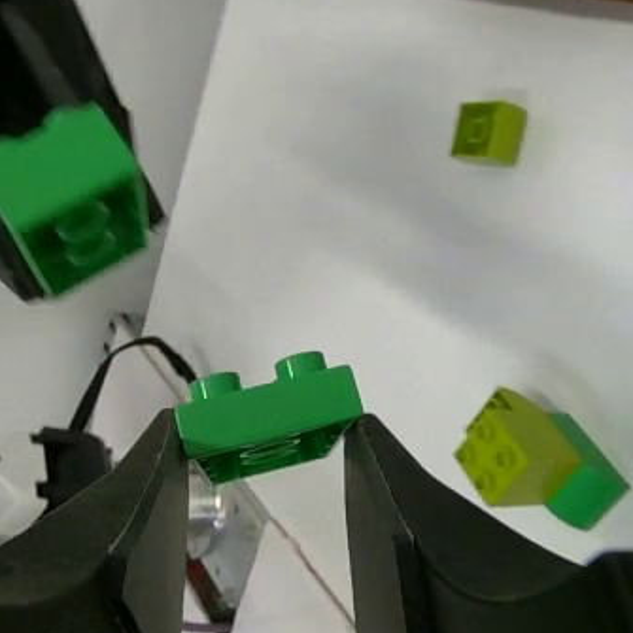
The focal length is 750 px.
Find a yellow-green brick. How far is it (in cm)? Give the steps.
Pixel: (516, 458)
Opposite edges: (476, 419), (551, 494)
Apparent size = √((551 - 476)² + (494 - 419)²) = 106 px
Real size ≈ 4.9 cm
Distance from the camera = focal length × real size / apparent size = 750 × 4.9 / 106 = 34.7 cm
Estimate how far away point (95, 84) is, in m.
0.209
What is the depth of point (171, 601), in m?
0.115
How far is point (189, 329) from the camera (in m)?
0.740
